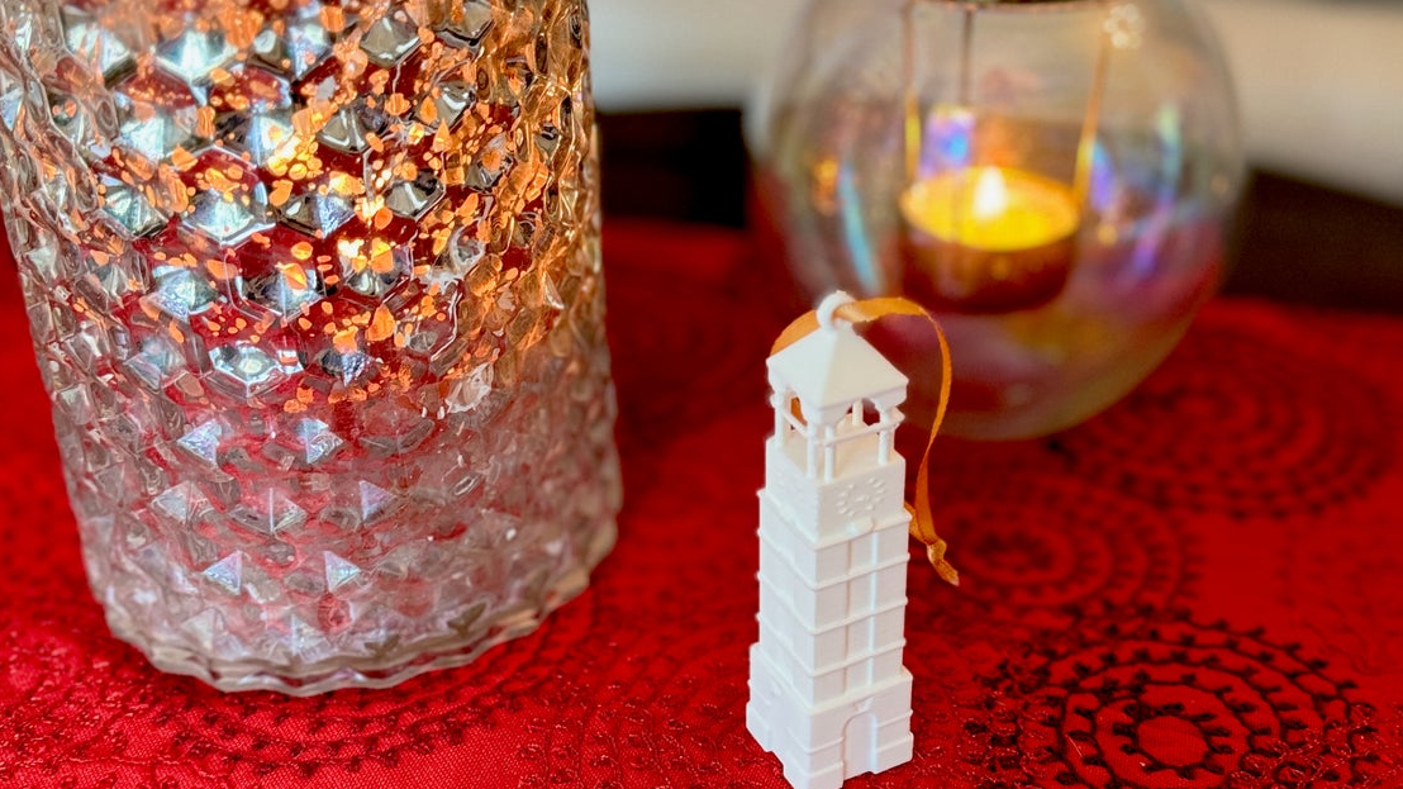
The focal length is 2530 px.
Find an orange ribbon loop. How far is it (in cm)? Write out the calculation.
Pixel: (865, 317)
Opposite edges: (861, 302), (956, 584)
Size in pixels = √((956 - 861)² + (584 - 302)²) = 298 px
True size ≈ 5.2 cm
Distance from the camera = focal length · true size / size in pixels = 2530 · 5.2 / 298 = 44.1 cm
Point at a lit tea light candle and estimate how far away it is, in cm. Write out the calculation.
Pixel: (987, 238)
Opposite edges: (903, 243), (1079, 232)
Size in pixels = √((1079 - 903)² + (243 - 232)²) = 176 px
True size ≈ 3.7 cm
Distance from the camera = focal length · true size / size in pixels = 2530 · 3.7 / 176 = 53.2 cm
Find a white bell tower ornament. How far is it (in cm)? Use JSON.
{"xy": [833, 564], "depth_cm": 42.9}
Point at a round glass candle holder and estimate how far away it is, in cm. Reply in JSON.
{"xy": [1009, 141], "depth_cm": 56.4}
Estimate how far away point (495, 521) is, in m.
0.47
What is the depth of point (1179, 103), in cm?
54.7
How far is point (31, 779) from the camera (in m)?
0.45
